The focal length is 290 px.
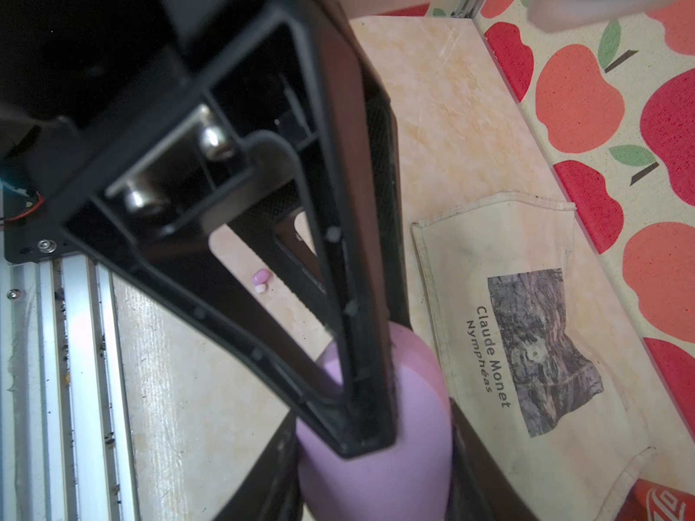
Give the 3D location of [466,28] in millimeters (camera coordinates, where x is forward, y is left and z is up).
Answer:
(614, -267, 483)

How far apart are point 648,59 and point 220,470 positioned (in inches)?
30.46

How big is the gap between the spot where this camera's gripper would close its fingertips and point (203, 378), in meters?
0.294

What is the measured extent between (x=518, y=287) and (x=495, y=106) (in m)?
0.400

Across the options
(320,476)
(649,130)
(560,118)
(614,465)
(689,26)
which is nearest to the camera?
(320,476)

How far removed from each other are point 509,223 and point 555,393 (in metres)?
0.190

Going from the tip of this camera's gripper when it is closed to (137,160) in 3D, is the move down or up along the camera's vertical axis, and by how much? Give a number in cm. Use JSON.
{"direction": "up", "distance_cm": 6.4}

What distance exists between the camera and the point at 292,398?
2.67 inches

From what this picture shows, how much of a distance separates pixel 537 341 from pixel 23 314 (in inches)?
21.51

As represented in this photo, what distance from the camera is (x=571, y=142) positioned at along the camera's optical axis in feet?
1.744

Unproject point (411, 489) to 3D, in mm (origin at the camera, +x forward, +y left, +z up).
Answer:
(72, -16, -52)

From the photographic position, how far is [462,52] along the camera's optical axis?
0.587m

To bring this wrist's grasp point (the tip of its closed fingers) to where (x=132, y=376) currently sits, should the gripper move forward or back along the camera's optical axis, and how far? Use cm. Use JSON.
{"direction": "forward", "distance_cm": 22.4}

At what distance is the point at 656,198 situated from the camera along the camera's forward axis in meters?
0.436

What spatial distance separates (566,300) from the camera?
0.384 meters

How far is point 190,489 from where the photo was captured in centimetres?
30.3

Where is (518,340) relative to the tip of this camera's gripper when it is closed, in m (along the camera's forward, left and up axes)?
(0.236, -0.195, -0.040)

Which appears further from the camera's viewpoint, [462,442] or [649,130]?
[649,130]

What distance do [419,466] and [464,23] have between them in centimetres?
81.1

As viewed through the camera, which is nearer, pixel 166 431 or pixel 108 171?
pixel 108 171

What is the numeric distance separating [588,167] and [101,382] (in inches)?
30.85

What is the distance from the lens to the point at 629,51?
1.389ft

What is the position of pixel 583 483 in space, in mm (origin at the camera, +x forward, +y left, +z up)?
(299, -253, -222)

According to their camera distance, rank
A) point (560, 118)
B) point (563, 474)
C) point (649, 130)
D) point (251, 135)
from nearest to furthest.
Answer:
1. point (251, 135)
2. point (563, 474)
3. point (649, 130)
4. point (560, 118)

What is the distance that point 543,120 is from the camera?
1.875 feet

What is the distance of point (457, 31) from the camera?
603 mm

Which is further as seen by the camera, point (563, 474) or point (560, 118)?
point (560, 118)
